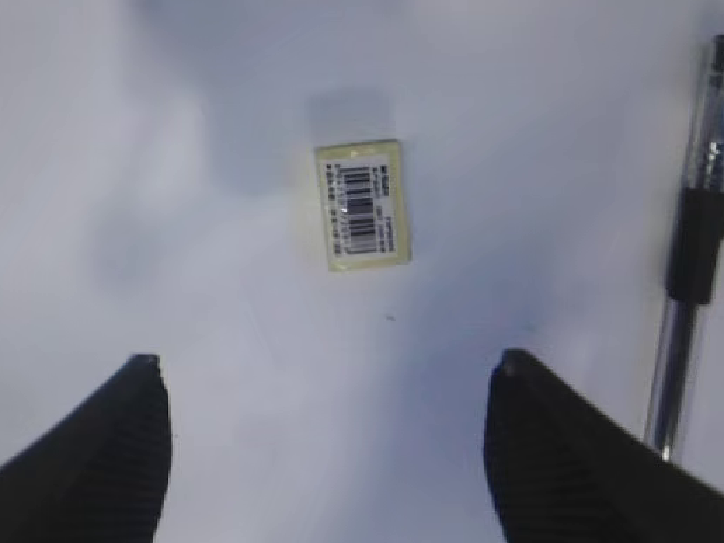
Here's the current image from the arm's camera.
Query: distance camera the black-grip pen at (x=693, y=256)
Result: 7.5 inches
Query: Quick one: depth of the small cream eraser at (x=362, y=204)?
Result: 7.5 inches
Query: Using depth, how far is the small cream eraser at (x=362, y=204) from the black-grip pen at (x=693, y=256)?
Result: 3.5 inches
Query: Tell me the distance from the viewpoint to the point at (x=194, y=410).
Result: 8.1 inches
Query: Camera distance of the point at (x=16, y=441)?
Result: 8.2 inches
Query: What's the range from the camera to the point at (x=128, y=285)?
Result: 7.8 inches
